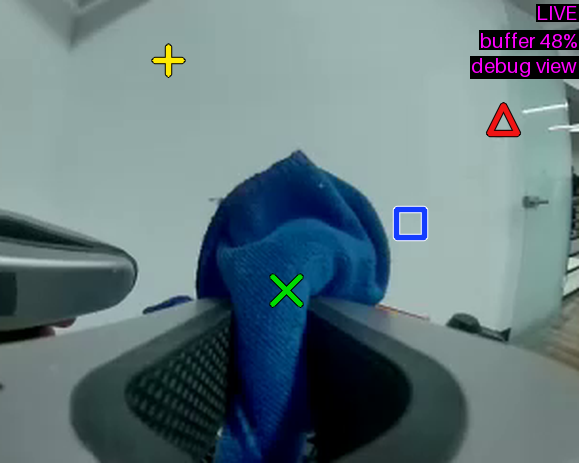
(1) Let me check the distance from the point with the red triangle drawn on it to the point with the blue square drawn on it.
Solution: about 104.5 centimeters
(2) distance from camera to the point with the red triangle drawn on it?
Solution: about 154.2 centimeters
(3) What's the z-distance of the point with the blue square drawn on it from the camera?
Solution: about 140.0 centimeters
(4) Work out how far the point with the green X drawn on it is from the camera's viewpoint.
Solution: about 9.8 centimeters
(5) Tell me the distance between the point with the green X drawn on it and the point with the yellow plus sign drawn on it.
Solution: about 121.3 centimeters
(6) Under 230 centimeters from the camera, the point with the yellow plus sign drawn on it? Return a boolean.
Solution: true
